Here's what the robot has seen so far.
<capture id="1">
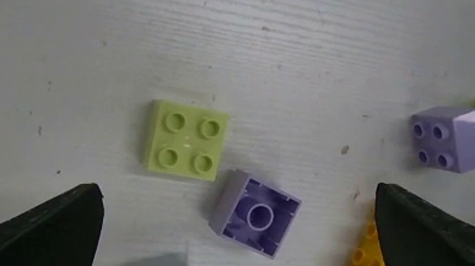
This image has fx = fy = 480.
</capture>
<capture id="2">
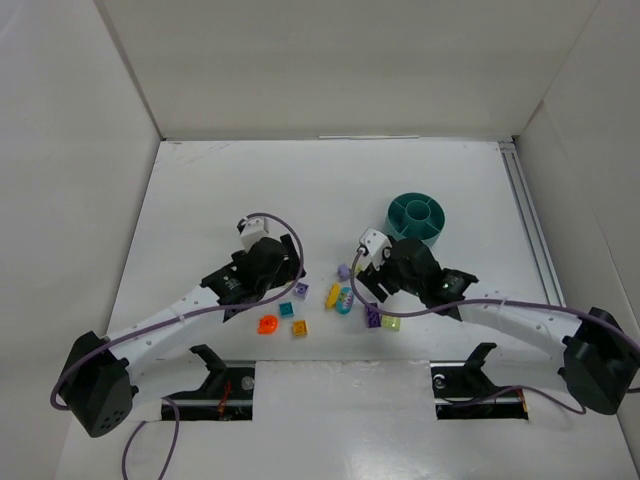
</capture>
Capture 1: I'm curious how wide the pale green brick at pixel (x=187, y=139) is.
Something like 3.4cm.
